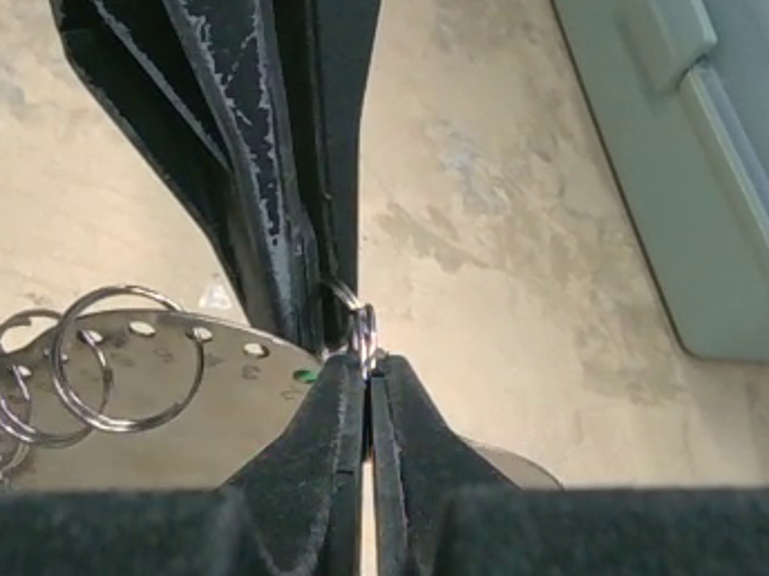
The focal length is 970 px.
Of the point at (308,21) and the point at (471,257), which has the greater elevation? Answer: The point at (308,21).
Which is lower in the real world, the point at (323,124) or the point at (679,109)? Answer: The point at (679,109).
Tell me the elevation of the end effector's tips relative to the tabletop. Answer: ~11.9 inches.
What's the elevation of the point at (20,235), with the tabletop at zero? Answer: ~0.0 inches.
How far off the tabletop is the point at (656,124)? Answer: ~2.6 inches.
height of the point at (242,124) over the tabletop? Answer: ~12.3 inches.
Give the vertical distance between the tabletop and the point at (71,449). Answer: ~10.1 inches.
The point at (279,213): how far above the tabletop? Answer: ~11.9 inches.
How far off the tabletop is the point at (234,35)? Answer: ~12.7 inches.
